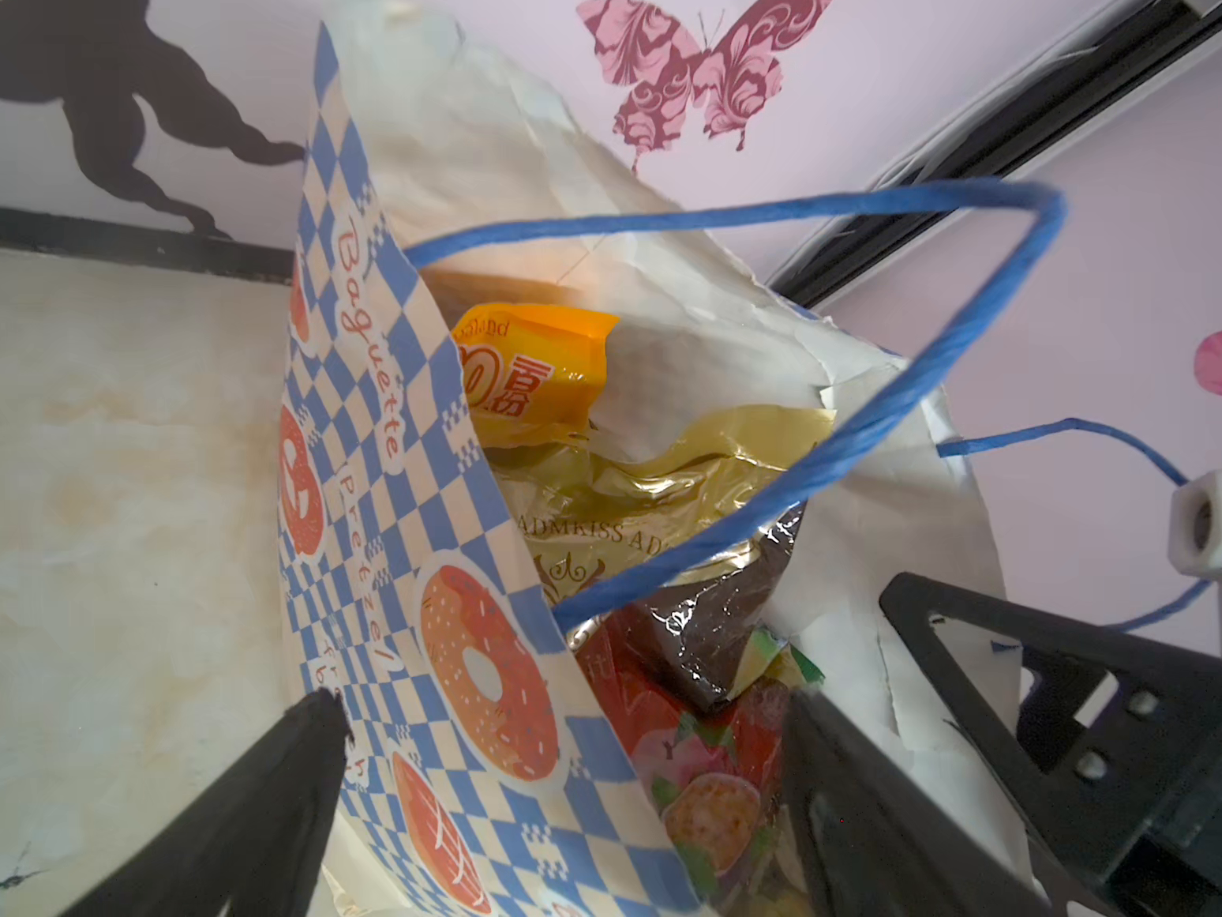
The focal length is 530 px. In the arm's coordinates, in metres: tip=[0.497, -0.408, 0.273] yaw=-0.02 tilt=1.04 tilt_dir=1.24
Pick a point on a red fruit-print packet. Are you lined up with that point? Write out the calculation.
Red fruit-print packet: pixel (693, 757)
Spot straight below the gripper: (509, 727)
Gap right in the picture ≈ 0.099 m
Gap up in the picture ≈ -0.009 m
Picture right, in the arm's axes = (cos(yaw), sin(yaw)) = (cos(-0.02), sin(-0.02)) = (1.000, -0.020)
Picture up, in the arm's axes = (-sin(yaw), cos(yaw)) = (0.020, 1.000)
Move = gap right · picture right + gap up · picture up = 0.099 · (1.000, -0.020) + (-0.009) · (0.020, 1.000) = (0.099, -0.011) m
Target = tip + move = (0.497, -0.408) + (0.099, -0.011) = (0.596, -0.419) m
Length of the move = √(0.099² + (-0.011)²) = 0.100 m
Lined up (within 0.02 m)? 0.100 ≥ 0.02, so no
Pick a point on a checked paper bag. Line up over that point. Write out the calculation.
Checked paper bag: pixel (447, 625)
Spot straight below the gripper: (509, 727)
Gap right in the picture ≈ -0.011 m
Gap up in the picture ≈ 0.020 m
Picture right, in the arm's axes = (cos(yaw), sin(yaw)) = (cos(-0.02), sin(-0.02)) = (1.000, -0.020)
Picture up, in the arm's axes = (-sin(yaw), cos(yaw)) = (0.020, 1.000)
Move = gap right · picture right + gap up · picture up = -0.011 · (1.000, -0.020) + 0.020 · (0.020, 1.000) = (-0.011, 0.020) m
Target = tip + move = (0.497, -0.408) + (-0.011, 0.020) = (0.486, -0.388) m
Length of the move = √((-0.011)² + 0.020²) = 0.023 m
Already lined up (within 0.02 m)? 0.023 ≥ 0.02, so no
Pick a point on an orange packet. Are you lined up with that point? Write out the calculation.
Orange packet: pixel (530, 370)
Spot straight below the gripper: (509, 727)
Gap right in the picture ≈ 0.030 m
Gap up in the picture ≈ 0.125 m
Picture right, in the arm's axes = (cos(yaw), sin(yaw)) = (cos(-0.02), sin(-0.02)) = (1.000, -0.020)
Picture up, in the arm's axes = (-sin(yaw), cos(yaw)) = (0.020, 1.000)
Move = gap right · picture right + gap up · picture up = 0.030 · (1.000, -0.020) + 0.125 · (0.020, 1.000) = (0.033, 0.124) m
Target = tip + move = (0.497, -0.408) + (0.033, 0.124) = (0.530, -0.284) m
Length of the move = √(0.033² + 0.124²) = 0.128 m
Lined up (within 0.02 m)? 0.128 ≥ 0.02, so no
